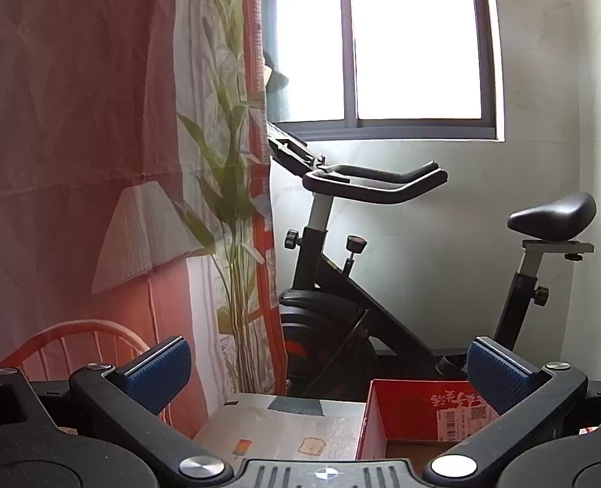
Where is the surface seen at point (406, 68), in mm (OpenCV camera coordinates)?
(370, -624, 1397)

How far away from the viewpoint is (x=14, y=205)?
34.6 cm

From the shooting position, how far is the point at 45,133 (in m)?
0.38

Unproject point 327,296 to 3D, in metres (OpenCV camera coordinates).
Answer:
(0.073, 0.144, 1.163)

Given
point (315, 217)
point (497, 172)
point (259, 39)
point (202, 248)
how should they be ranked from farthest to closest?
point (497, 172), point (315, 217), point (259, 39), point (202, 248)

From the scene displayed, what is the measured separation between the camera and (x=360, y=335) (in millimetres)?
1133

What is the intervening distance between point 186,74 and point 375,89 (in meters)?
0.97

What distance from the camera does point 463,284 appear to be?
1342mm

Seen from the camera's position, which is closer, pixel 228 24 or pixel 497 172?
pixel 228 24

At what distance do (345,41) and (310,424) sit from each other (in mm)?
1260

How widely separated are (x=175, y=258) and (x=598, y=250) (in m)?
1.11

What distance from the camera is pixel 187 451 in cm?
6.6

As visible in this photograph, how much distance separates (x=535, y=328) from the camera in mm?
1309

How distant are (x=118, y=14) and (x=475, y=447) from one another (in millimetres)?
580

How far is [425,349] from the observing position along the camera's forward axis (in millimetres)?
1129

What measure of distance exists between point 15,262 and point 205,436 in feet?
1.56

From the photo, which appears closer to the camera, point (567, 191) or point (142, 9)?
point (142, 9)

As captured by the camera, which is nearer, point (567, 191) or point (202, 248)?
point (202, 248)

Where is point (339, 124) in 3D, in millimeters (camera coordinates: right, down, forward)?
(137, -428, 1485)

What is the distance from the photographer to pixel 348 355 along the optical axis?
115.6cm

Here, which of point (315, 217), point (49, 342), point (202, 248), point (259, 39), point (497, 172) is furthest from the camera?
point (497, 172)

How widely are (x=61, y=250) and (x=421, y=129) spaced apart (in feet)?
4.14

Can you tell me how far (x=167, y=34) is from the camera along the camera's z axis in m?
0.57
